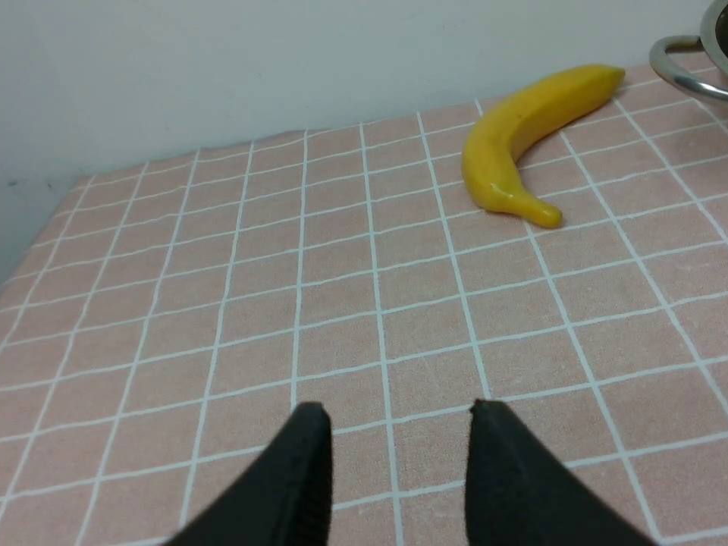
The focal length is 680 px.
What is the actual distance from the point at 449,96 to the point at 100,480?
375 millimetres

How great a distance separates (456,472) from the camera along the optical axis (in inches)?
10.96

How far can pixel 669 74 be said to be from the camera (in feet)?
1.139

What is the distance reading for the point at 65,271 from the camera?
46.4 cm

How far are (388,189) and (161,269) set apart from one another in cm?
15.6

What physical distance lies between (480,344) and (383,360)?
4.8cm

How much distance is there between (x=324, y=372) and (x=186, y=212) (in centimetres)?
21.0

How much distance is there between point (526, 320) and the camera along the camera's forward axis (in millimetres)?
337

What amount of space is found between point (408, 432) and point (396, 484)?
0.026 m

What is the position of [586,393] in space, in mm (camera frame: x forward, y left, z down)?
(295, -97, 52)

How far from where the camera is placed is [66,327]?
1.356ft

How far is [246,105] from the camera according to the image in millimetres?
548

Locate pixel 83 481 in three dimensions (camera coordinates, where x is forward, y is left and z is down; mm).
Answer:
(317, 128, 95)

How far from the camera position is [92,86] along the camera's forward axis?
1.765ft

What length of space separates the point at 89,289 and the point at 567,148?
0.323 m

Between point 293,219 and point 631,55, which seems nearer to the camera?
point 293,219

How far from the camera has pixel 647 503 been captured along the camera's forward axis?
0.824 feet

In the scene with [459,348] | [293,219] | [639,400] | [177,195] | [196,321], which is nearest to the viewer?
[639,400]

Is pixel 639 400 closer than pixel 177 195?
Yes

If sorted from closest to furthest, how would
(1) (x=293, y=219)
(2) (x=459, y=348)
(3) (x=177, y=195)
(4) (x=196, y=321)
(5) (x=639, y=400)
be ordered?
1. (5) (x=639, y=400)
2. (2) (x=459, y=348)
3. (4) (x=196, y=321)
4. (1) (x=293, y=219)
5. (3) (x=177, y=195)

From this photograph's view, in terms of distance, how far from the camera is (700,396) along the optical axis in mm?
282

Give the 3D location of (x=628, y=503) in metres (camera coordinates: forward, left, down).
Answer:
(0.252, -0.098, 0.086)

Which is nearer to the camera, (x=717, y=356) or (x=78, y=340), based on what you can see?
(x=717, y=356)
